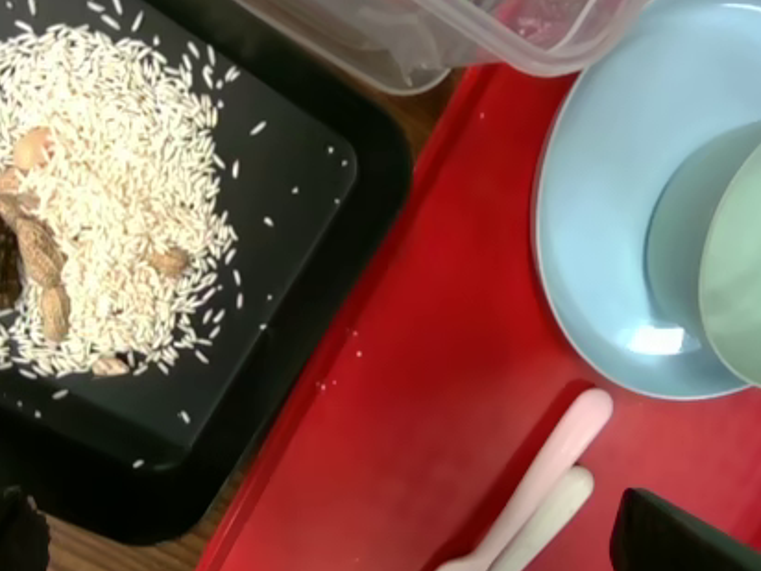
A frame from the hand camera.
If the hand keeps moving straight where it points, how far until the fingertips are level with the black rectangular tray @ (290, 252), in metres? 0.162 m
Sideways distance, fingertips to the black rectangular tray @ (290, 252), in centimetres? 1.6 cm left
